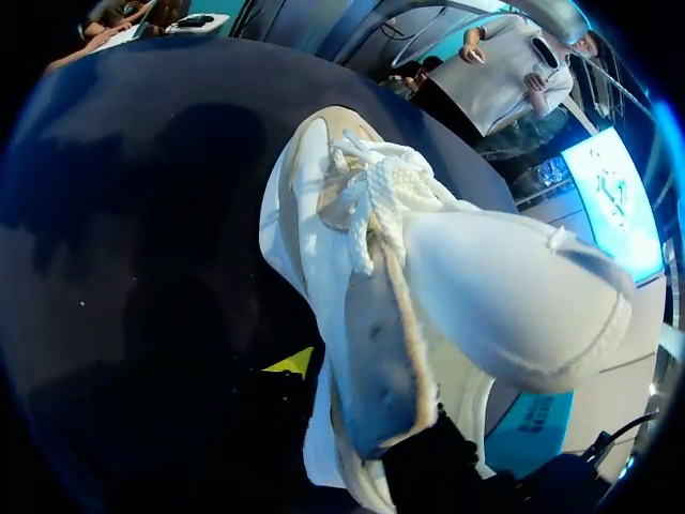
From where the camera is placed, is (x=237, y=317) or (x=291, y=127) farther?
(x=291, y=127)

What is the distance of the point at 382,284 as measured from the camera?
2.57 inches

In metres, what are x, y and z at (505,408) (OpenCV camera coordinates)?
(0.309, 0.273, 0.269)

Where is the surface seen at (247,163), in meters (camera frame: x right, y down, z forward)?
(-0.073, -0.078, 0.156)

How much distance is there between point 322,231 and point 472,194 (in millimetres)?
406

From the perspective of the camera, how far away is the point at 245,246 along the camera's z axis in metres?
0.140

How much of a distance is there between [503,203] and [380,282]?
66.8cm

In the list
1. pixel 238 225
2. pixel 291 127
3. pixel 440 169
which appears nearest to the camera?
pixel 238 225

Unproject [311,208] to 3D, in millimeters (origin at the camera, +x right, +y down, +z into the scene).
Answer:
(-13, -24, 99)

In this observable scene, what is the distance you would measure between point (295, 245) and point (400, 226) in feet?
0.189

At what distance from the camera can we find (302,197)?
10.2 centimetres

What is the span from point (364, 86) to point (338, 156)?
1.046 feet

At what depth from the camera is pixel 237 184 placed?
148 mm

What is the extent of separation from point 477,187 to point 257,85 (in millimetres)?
455

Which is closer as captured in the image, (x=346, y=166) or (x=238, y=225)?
(x=346, y=166)

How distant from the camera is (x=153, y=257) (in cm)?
10.6

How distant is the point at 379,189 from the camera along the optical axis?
7.5 centimetres

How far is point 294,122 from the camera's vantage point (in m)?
0.193

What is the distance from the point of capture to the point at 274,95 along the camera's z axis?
19.1 cm

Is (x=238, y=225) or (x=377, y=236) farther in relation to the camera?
(x=238, y=225)

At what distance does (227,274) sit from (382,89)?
1.367ft

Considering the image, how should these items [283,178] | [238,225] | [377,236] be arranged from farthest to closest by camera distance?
[238,225] → [283,178] → [377,236]

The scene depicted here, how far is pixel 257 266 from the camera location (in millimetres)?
141
